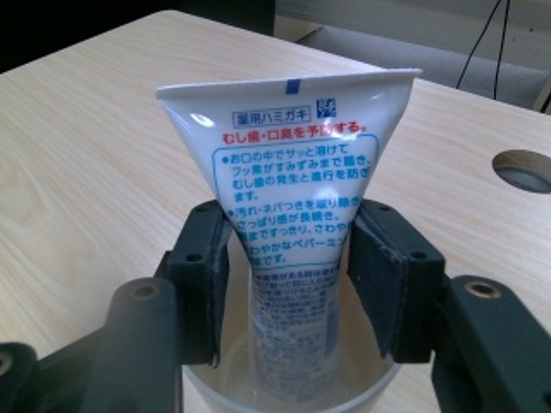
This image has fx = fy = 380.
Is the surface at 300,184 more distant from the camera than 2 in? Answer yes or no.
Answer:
Yes.
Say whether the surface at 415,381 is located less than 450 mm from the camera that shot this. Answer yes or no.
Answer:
Yes.
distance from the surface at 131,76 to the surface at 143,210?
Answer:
23.5 cm.
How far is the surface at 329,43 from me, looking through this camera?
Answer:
165.5 cm.
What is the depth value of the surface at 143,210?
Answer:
27.5 cm.
